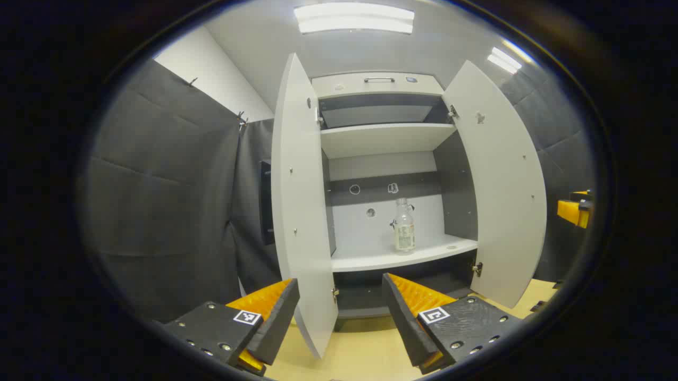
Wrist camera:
Comparing the spot at (x=298, y=318) and the cabinet at (x=384, y=140), the more distant object is the cabinet at (x=384, y=140).
Looking at the spot at (x=357, y=175) and the bottle at (x=403, y=227), the camera sits closer to the bottle at (x=403, y=227).
The camera sees the spot at (x=455, y=265) at a depth of 507 millimeters.
